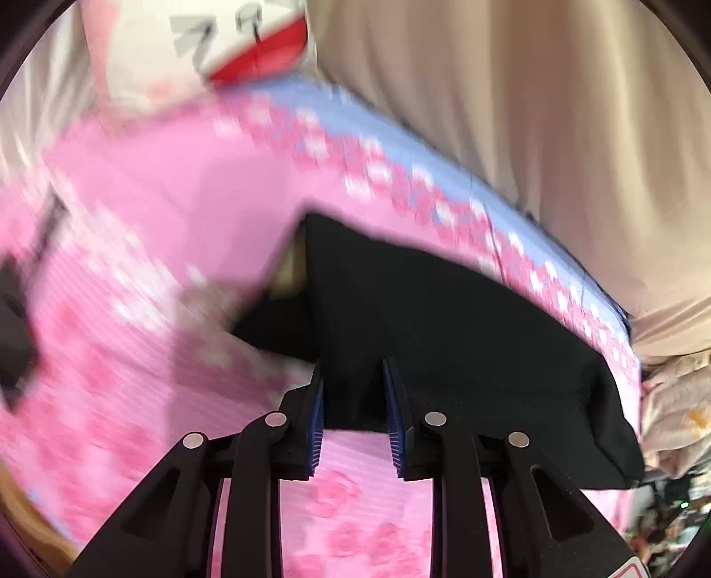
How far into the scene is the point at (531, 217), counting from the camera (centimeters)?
44.1 centimeters
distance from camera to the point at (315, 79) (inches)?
15.1 inches
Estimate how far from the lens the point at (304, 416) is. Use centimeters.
7.9 centimeters
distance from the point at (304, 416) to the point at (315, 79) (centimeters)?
53.8 centimeters
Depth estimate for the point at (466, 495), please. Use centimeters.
4.7 centimeters
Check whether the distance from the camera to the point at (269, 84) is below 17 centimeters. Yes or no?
no
